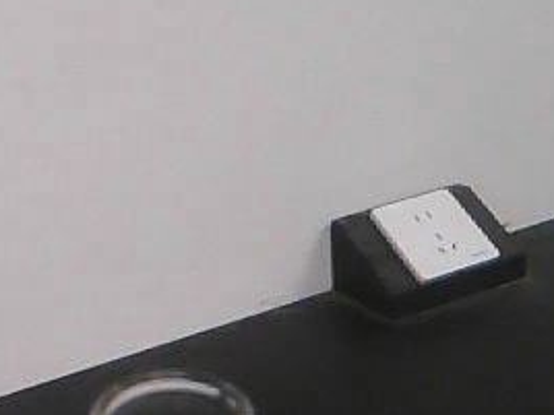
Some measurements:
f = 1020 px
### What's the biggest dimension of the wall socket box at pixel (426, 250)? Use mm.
Roughly 159 millimeters

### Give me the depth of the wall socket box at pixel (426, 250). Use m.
Roughly 0.902 meters

